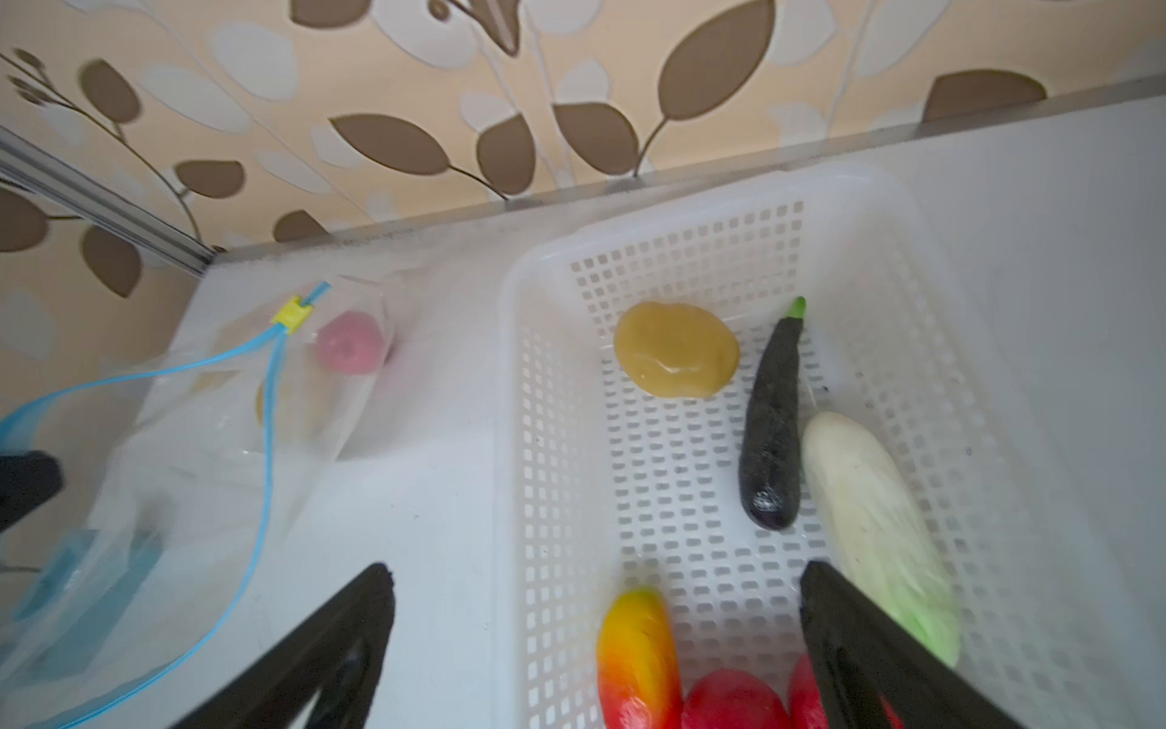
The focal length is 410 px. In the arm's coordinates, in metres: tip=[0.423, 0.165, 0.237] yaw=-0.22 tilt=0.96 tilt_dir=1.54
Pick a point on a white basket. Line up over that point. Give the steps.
White basket: at (617, 509)
Where the gripper would land: (675, 577)
Gap right in the image ≈ -0.039 m
Gap up in the image ≈ 0.043 m
Image right, in the arm's axes = (cos(yaw), sin(yaw)) = (cos(-0.22), sin(-0.22)) = (0.976, -0.218)
Image up, in the arm's axes = (-sin(yaw), cos(yaw)) = (0.218, 0.976)
Move = gap right × image right + gap up × image up = -0.039 × (0.976, -0.218) + 0.043 × (0.218, 0.976) = (-0.029, 0.050) m
Goal = tip + move = (0.423, 0.165) + (-0.029, 0.050) = (0.394, 0.215) m
Length of the move = √((-0.029)² + 0.050²) = 0.058 m
Lined up before moving (within 0.02 m)? 0.058 ≥ 0.02, so no
